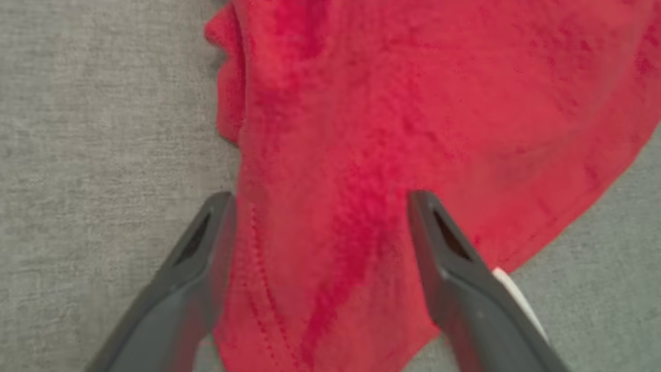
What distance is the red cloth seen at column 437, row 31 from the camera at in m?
Approximately 0.136 m.
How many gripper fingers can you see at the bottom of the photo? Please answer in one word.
Two
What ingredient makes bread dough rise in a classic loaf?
Yeast
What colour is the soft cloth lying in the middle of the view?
Bright red
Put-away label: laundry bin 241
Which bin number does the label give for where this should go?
The label says it should go in laundry bin 241.
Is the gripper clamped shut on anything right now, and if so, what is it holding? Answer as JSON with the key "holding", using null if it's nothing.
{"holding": null}
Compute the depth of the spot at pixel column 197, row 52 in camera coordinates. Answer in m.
Approximately 0.144 m.
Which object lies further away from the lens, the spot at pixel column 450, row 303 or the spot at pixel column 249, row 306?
The spot at pixel column 249, row 306.
